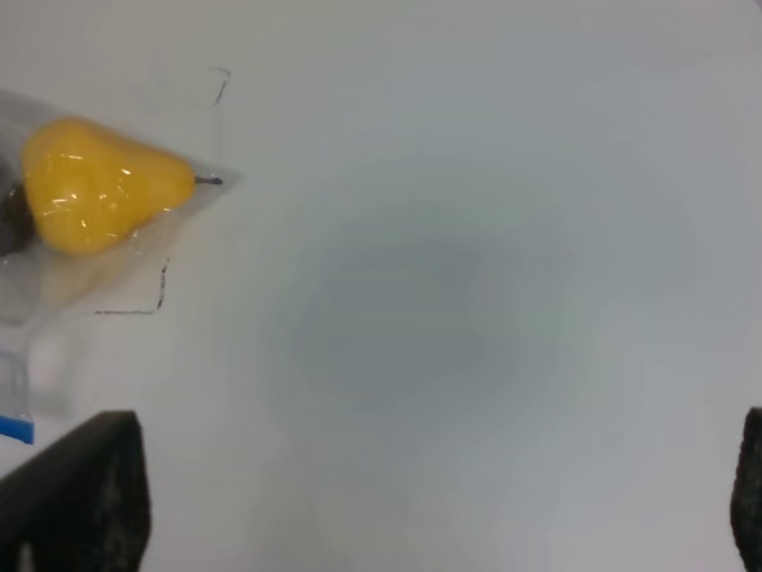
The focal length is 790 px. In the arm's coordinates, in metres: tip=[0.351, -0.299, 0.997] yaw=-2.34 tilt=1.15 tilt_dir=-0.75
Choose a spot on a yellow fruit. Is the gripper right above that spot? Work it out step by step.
Yellow fruit: at (96, 183)
Spot straight below the gripper: below the picture
Gap right in the picture ≈ -0.174 m
Gap up in the picture ≈ 0.272 m
Picture right, in the arm's axes = (cos(yaw), sin(yaw)) = (cos(-2.34), sin(-2.34)) = (-0.696, -0.718)
Picture up, in the arm's axes = (-sin(yaw), cos(yaw)) = (0.718, -0.696)
Move = gap right × picture right + gap up × picture up = -0.174 × (-0.696, -0.718) + 0.272 × (0.718, -0.696) = (0.316, -0.064) m
Target = tip + move = (0.351, -0.299) + (0.316, -0.064) = (0.667, -0.363) m
Distance to move = √(0.316² + (-0.064)²) = 0.322 m
Lined up (within 0.02 m)? 0.322 ≥ 0.02, so no
